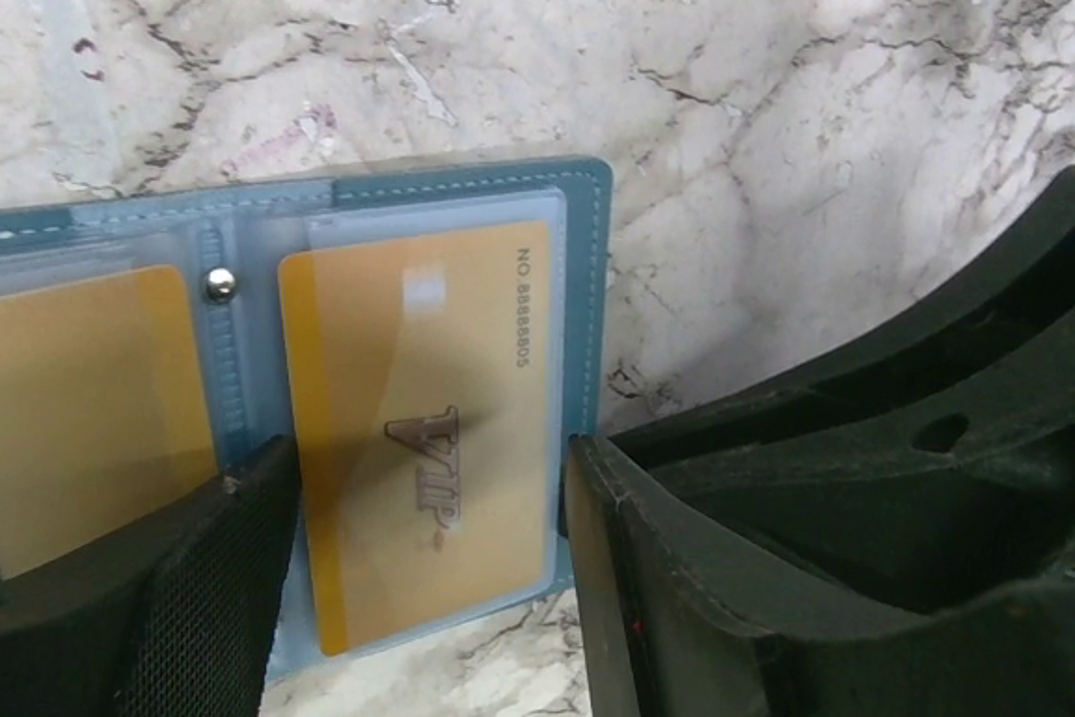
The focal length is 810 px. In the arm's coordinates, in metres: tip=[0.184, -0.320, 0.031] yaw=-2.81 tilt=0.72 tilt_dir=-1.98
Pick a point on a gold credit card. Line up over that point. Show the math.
Gold credit card: pixel (416, 313)
Spot straight below the gripper: (405, 429)
Offset right in the image: about 0.003 m
Offset up in the image: about 0.023 m
Image right, in the arm's axes = (cos(yaw), sin(yaw)) = (cos(-2.81), sin(-2.81)) = (-0.946, -0.326)
Image up, in the arm's axes = (-sin(yaw), cos(yaw)) = (0.326, -0.946)
Move = offset right * image right + offset up * image up = 0.003 * (-0.946, -0.326) + 0.023 * (0.326, -0.946) = (0.005, -0.023) m
Goal = tip + move = (0.184, -0.320) + (0.005, -0.023) = (0.189, -0.343) m
Distance to move = sqrt(0.005^2 + (-0.023)^2) = 0.024 m
Lined up to begin with (within 0.02 m)? 0.024 >= 0.02, so no
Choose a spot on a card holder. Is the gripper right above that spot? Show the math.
Card holder: pixel (21, 295)
Spot straight below the gripper: (405, 429)
Offset right in the image: about -0.060 m
Offset up in the image: about 0.037 m
Image right, in the arm's axes = (cos(yaw), sin(yaw)) = (cos(-2.81), sin(-2.81)) = (-0.946, -0.326)
Image up, in the arm's axes = (-sin(yaw), cos(yaw)) = (0.326, -0.946)
Move = offset right * image right + offset up * image up = -0.060 * (-0.946, -0.326) + 0.037 * (0.326, -0.946) = (0.069, -0.015) m
Goal = tip + move = (0.184, -0.320) + (0.069, -0.015) = (0.253, -0.335) m
Distance to move = sqrt(0.069^2 + (-0.015)^2) = 0.071 m
Lined up (within 0.02 m)? 0.071 >= 0.02, so no
